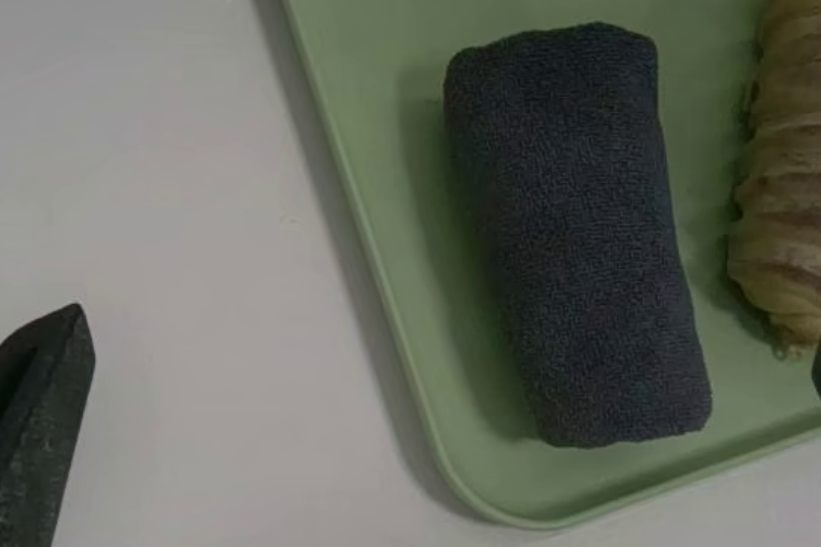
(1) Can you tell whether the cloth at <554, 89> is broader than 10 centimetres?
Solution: No.
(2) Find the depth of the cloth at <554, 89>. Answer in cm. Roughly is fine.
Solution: 29 centimetres, roughly.
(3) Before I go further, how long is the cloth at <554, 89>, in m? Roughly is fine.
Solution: Around 0.12 metres, longest side.
